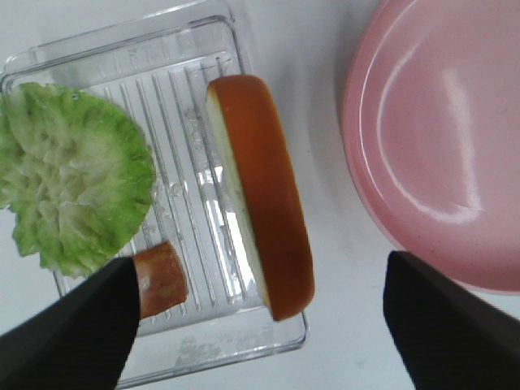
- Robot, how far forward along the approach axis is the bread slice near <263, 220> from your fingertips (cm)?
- 1.3 cm
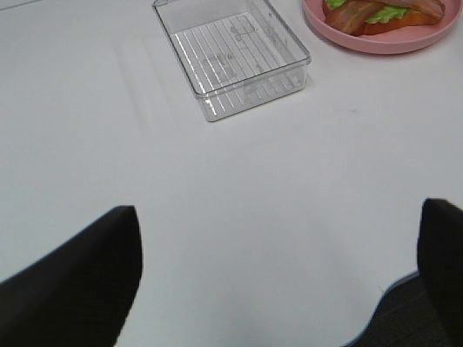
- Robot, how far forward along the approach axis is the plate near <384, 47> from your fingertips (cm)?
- 40.4 cm
